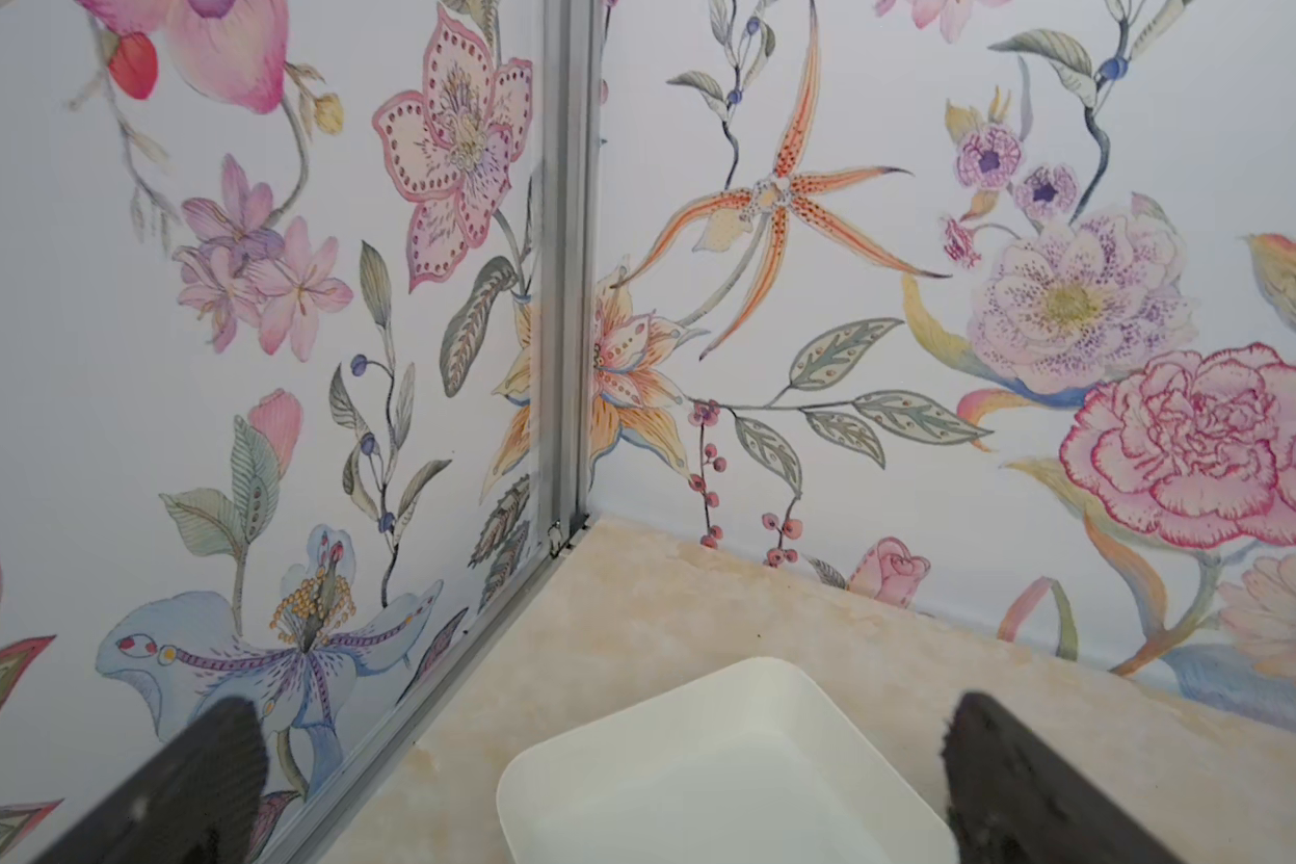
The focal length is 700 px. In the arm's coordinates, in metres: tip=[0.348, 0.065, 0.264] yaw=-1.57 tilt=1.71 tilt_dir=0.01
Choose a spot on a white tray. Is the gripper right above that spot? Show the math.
White tray: at (723, 838)
Where the gripper would land: below the picture
Gap right in the picture ~ 0.072 m
Gap up in the picture ~ 0.187 m
Picture right, in the arm's axes = (cos(yaw), sin(yaw)) = (cos(-1.57), sin(-1.57)) = (0.001, -1.000)
Picture up, in the arm's axes = (-sin(yaw), cos(yaw)) = (1.000, 0.001)
Move = gap right * picture right + gap up * picture up = 0.072 * (0.001, -1.000) + 0.187 * (1.000, 0.001) = (0.187, -0.072) m
Goal = tip + move = (0.348, 0.065) + (0.187, -0.072) = (0.535, -0.007) m
Length of the move = sqrt(0.187**2 + (-0.072)**2) = 0.200 m
Lined up (within 0.02 m)? 0.200 >= 0.02, so no
